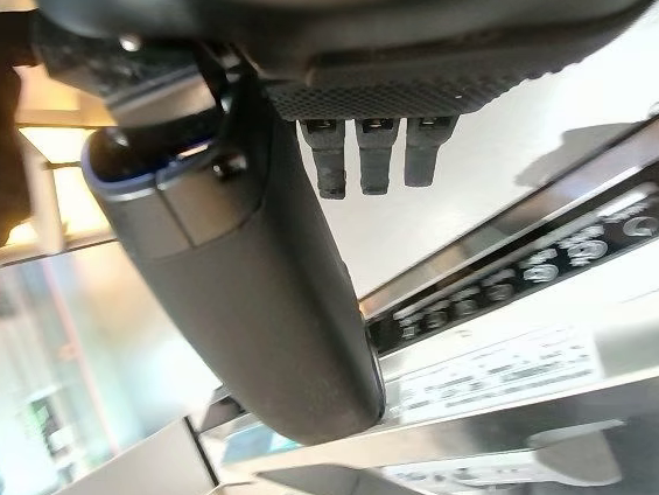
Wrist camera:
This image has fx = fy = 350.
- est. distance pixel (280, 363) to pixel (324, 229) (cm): 3.5
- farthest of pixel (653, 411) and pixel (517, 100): pixel (517, 100)
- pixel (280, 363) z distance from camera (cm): 8.7
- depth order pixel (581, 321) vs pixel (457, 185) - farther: pixel (457, 185)
